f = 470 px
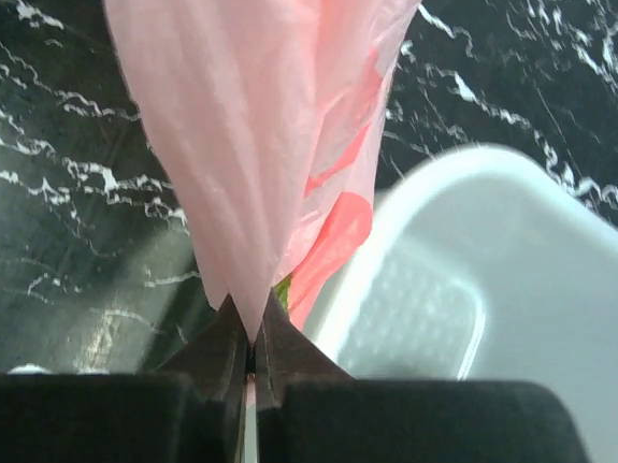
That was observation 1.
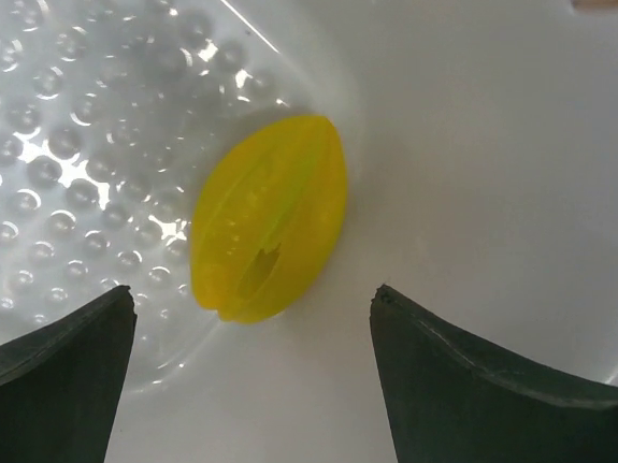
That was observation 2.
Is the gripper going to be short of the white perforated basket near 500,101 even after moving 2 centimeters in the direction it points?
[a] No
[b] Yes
[b]
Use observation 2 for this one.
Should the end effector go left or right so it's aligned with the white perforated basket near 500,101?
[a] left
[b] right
[b]
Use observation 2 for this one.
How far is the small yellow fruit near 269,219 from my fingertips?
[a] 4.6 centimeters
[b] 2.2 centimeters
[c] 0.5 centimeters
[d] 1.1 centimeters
[a]
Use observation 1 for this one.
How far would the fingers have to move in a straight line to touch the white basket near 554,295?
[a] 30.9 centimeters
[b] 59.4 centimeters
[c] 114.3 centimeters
[a]
